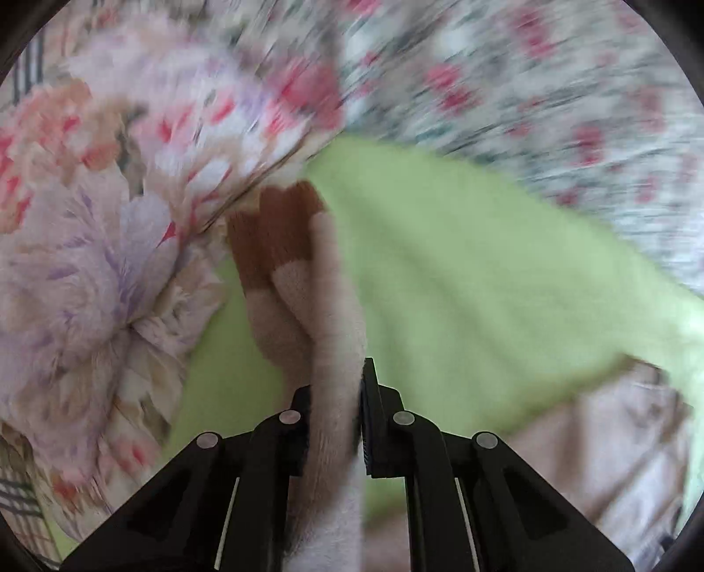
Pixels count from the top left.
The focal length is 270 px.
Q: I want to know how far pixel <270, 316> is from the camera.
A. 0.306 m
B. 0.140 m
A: B. 0.140 m
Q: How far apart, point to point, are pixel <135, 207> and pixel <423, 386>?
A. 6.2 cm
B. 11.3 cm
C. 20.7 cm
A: C. 20.7 cm
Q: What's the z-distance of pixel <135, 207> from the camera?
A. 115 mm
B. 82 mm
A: A. 115 mm
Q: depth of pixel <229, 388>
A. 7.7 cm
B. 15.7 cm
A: B. 15.7 cm
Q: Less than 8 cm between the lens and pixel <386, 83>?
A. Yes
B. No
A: B. No
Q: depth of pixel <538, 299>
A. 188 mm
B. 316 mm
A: A. 188 mm
